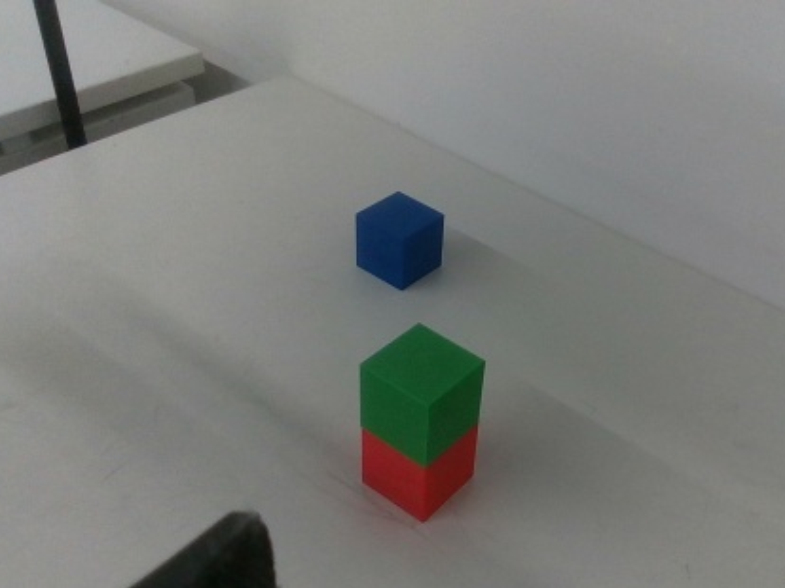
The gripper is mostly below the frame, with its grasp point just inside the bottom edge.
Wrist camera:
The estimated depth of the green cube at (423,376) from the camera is 47 centimetres.
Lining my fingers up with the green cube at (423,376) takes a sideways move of 4 centimetres left.
